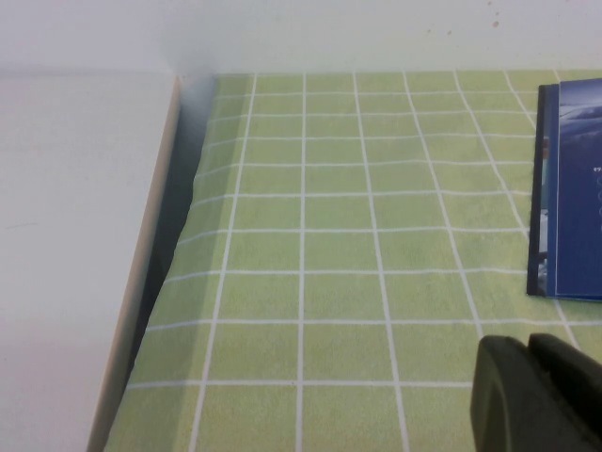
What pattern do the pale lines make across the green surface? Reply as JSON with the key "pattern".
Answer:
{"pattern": "grid"}
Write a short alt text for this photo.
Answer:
A green tiled surface with a dark blue item at the right edge and part of a black gripper in the lower corner.
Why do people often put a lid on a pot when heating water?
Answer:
A lid keeps the heat in, so the water boils sooner.
90 cm — is the point at 67,235 closer than that to the camera? (Y/N)
Answer:
Y
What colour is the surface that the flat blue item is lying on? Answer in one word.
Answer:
Green
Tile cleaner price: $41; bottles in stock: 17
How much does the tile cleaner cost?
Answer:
The tile cleaner costs $41.
